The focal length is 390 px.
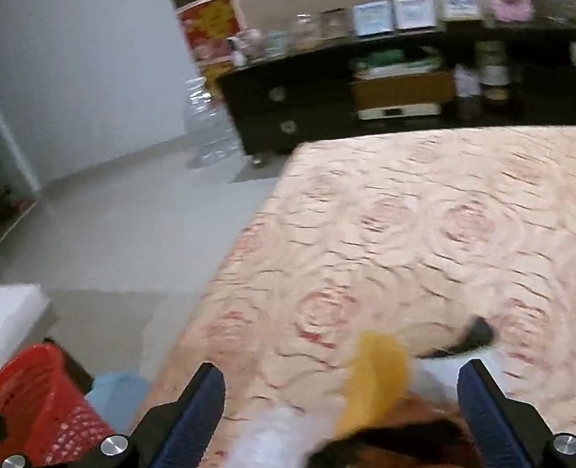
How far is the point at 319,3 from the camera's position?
1513 millimetres

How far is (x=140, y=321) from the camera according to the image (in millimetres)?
1129

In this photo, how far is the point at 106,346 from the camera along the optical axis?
109.0 cm

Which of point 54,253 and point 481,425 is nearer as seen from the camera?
point 481,425

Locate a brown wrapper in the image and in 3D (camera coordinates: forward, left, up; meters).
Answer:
[432, 460], at (0.128, -0.056, -0.091)

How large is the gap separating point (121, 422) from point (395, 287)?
1.354ft

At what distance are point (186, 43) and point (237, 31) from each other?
32.9 centimetres

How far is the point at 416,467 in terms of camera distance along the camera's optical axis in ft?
0.413

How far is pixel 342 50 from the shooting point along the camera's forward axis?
122.2 centimetres

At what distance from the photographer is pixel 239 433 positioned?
268mm

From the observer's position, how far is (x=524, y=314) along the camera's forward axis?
10.22 inches

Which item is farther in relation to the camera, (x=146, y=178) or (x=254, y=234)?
(x=146, y=178)

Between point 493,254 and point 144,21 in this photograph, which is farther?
point 144,21

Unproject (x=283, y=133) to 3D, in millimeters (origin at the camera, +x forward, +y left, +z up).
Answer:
(1501, 24, 397)

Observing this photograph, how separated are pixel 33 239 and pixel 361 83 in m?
2.404

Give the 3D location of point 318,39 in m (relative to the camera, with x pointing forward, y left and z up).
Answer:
(1.305, -0.090, 0.725)

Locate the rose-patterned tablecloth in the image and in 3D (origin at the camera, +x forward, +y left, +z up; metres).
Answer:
[470,234], at (0.354, -0.180, 0.002)

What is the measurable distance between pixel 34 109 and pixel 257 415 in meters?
3.357

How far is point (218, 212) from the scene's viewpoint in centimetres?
149.1
